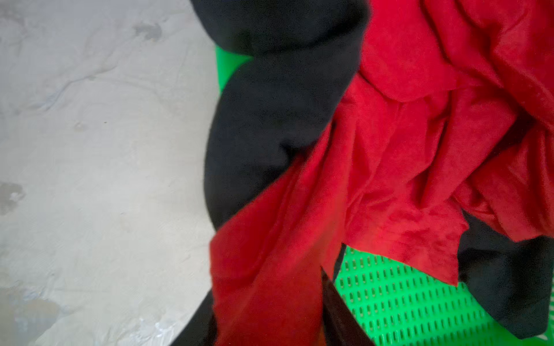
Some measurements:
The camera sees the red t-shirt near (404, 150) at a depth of 15.2 centimeters.
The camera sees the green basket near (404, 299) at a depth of 15.7 centimeters.
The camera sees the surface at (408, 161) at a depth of 15.1 centimeters.
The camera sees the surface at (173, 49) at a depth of 17.1 centimeters.
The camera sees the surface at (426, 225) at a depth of 16.5 centimeters.
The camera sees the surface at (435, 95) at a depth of 15.2 centimeters.
